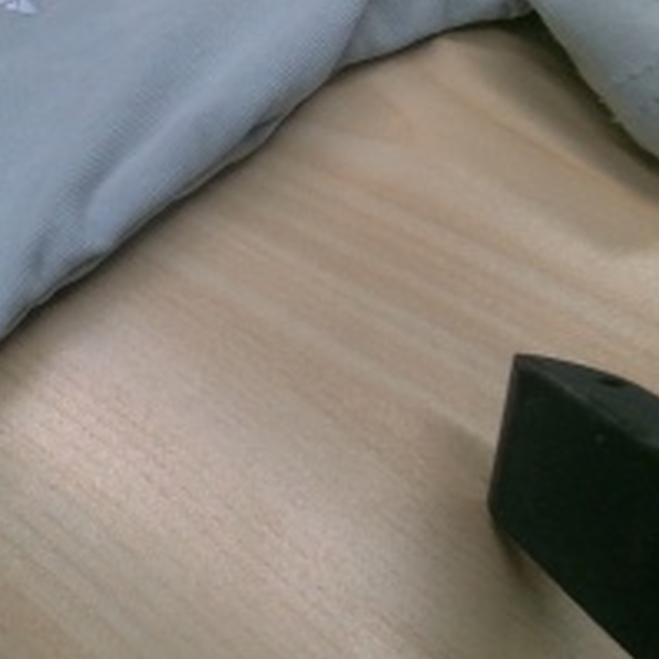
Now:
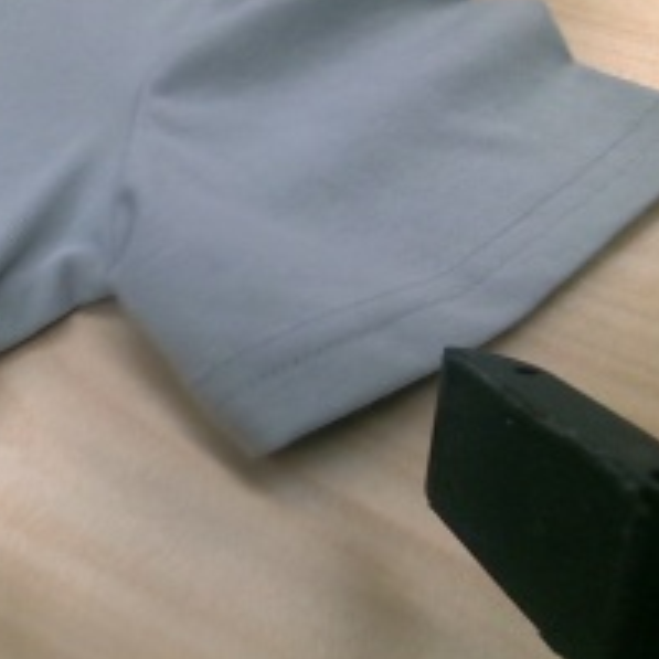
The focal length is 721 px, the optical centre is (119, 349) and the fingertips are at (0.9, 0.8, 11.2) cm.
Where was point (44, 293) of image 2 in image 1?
[426, 2]
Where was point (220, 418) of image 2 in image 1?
[648, 117]
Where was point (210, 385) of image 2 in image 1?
[649, 79]
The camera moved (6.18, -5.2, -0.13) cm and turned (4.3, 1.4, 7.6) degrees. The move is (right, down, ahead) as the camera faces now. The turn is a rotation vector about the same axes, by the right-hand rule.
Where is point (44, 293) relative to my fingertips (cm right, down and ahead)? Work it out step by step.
Match in image 1: (426, 2)
Lens distortion: small
Without the rotation = (426, 2) rotated by (-4.3, -1.4, -7.6) degrees = (353, 35)
Parallax in x = 353 - 44 = 309 px
Pixels from centre = 353 - 119 = 234 px
Depth = (focal length * move right - pixels from centre * move ahead) / parallax = (721 * 6.18 - 234 * (-0.13)) / 309 = (4455.78 - (-30.42)) / 309 = 4486.2 / 309 = 14.5 cm
Right of the camera = (x - centre x) * depth / focal length = (44 - 119) * 14.5 / 721 = -1.5 cm
Down from the camera = (y - centre y) * depth / focal length = (293 - 349) * 14.5 / 721 = -1.1 cm
From the fingertips = (right, down, depth) - fingertips = (-1.5, -1.1, 14.5) - (0.9, 0.8, 11.2) = (-2.4, -1.9, 3.3) cm
Would closing now pinch that exact spot? no
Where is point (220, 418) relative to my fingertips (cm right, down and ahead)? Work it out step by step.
Match in image 1: (648, 117)
Lens distortion: small
Without the rotation = (648, 117) rotated by (-4.3, -1.4, -7.6) degrees = (579, 115)
Parallax in x = 579 - 220 = 359 px
Pixels from centre = 579 - 119 = 460 px
Depth = (focal length * move right - pixels from centre * move ahead) / parallax = (721 * 6.18 - 460 * (-0.13)) / 359 = (4455.78 - (-59.8)) / 359 = 4515.58 / 359 = 12.6 cm
Right of the camera = (x - centre x) * depth / focal length = (220 - 119) * 12.6 / 721 = 1.8 cm
Down from the camera = (y - centre y) * depth / focal length = (418 - 349) * 12.6 / 721 = 1.2 cm
From the fingertips = (right, down, depth) - fingertips = (1.8, 1.2, 12.6) - (0.9, 0.8, 11.2) = (0.9, 0.4, 1.4) cm
Would closing now pinch that exact spot? maybe
